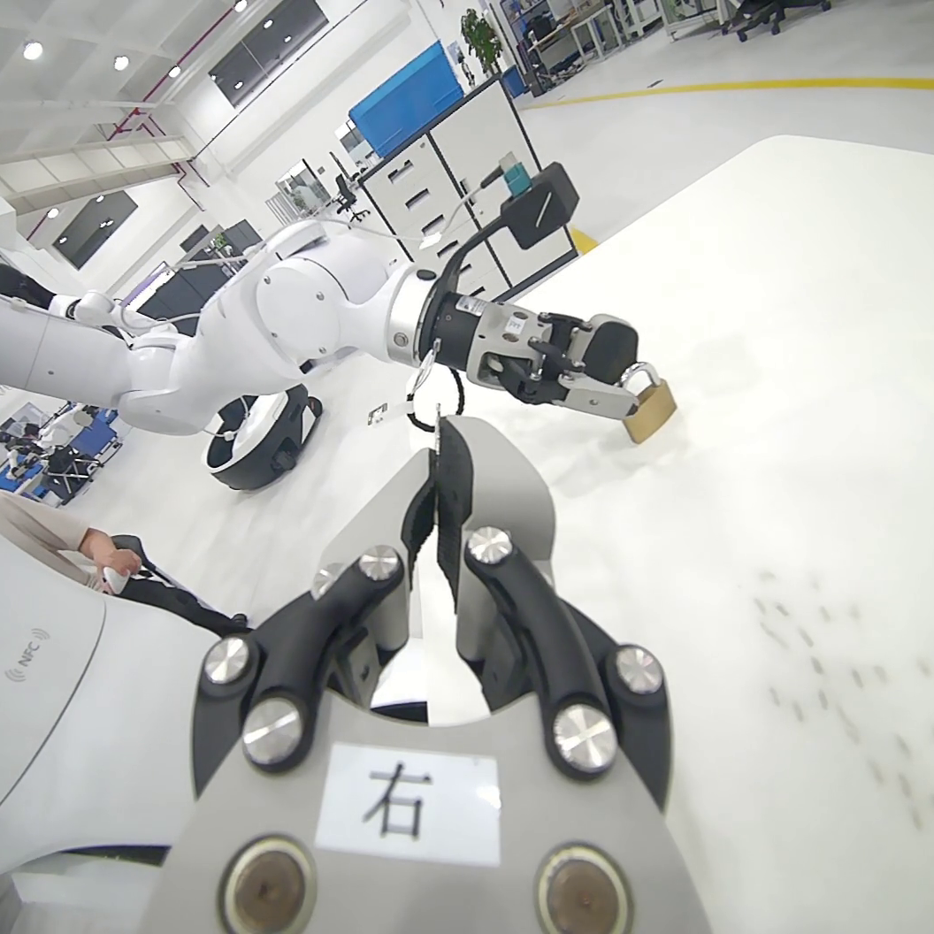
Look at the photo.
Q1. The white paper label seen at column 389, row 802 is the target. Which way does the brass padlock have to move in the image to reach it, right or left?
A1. left

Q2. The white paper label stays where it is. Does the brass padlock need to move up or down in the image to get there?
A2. down

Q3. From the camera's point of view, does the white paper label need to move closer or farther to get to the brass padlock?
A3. farther

